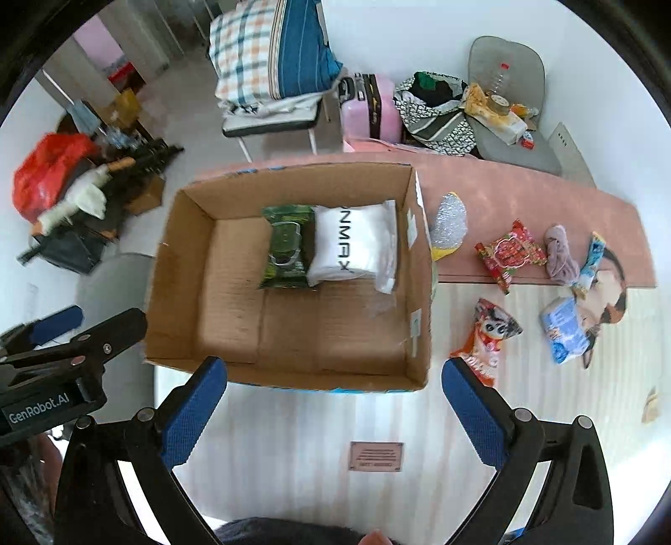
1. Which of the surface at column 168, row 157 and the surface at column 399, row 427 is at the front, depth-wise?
the surface at column 399, row 427
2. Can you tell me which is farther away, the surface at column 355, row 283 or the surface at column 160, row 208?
the surface at column 160, row 208
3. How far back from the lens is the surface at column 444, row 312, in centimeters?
33.7 centimetres
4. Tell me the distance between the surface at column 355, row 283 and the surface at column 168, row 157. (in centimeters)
186.3 centimetres
